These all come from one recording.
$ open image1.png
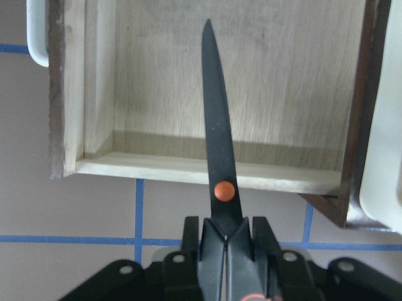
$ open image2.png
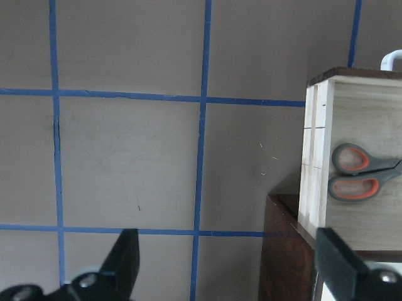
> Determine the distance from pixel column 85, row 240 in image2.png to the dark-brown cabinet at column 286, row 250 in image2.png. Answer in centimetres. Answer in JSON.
{"answer_cm": 34.1}
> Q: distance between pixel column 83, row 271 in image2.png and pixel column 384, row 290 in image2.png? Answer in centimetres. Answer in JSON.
{"answer_cm": 53.1}
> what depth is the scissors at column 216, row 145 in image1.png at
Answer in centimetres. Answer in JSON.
{"answer_cm": 14.2}
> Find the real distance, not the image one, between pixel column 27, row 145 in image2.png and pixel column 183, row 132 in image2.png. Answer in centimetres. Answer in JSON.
{"answer_cm": 26.2}
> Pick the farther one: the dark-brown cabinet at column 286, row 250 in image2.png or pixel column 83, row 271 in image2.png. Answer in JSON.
{"answer": "pixel column 83, row 271 in image2.png"}
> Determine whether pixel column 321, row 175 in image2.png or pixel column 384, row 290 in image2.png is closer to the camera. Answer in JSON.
{"answer": "pixel column 384, row 290 in image2.png"}
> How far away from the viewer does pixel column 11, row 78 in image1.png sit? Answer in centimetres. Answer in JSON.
{"answer_cm": 34.9}
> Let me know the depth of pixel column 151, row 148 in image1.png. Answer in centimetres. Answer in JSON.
{"answer_cm": 25.9}
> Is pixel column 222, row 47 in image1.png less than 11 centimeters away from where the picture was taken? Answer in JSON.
{"answer": false}
